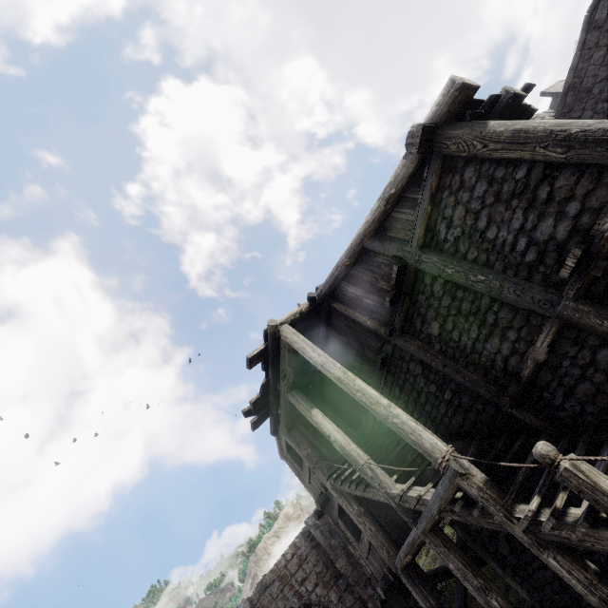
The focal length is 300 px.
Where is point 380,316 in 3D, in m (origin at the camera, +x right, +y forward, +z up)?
(2.15, 8.53, -0.36)

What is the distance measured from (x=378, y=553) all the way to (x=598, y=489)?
24.3ft

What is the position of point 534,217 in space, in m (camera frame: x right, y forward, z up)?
(3.81, 5.02, 1.44)

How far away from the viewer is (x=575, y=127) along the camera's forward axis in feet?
13.8

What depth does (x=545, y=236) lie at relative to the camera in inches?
196

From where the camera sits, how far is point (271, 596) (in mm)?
13039

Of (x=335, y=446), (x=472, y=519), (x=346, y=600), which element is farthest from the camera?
(x=346, y=600)

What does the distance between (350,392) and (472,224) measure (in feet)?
14.1

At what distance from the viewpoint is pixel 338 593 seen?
12.5 meters

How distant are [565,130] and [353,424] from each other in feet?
32.9

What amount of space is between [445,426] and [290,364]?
14.6ft

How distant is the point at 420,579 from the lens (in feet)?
24.7

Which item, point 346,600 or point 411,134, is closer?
point 411,134

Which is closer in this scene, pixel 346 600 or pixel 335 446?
pixel 335 446

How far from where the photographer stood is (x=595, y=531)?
3816 millimetres

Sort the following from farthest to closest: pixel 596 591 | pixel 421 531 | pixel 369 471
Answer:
pixel 369 471, pixel 421 531, pixel 596 591

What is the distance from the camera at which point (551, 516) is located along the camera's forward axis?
4078mm

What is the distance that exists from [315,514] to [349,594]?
473cm

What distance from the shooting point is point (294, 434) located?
10750mm

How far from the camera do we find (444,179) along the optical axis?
19.6 feet

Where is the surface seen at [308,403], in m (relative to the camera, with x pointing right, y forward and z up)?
(0.13, 9.23, -3.02)

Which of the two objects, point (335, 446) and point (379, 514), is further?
point (379, 514)

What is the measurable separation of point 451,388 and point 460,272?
3.05 metres
